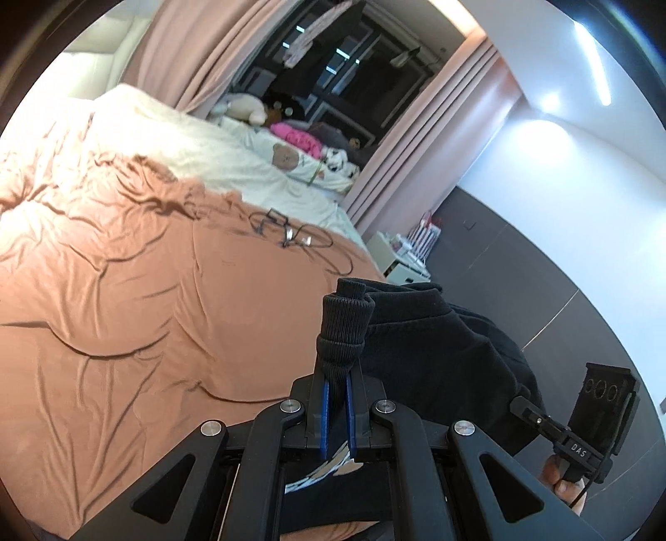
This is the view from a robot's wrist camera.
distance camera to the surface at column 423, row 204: 1.82 meters.
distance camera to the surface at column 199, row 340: 0.40 meters.
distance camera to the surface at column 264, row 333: 0.51 meters.
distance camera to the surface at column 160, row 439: 0.24 meters.
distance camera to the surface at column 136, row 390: 0.27 meters.
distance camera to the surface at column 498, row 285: 1.42 meters.
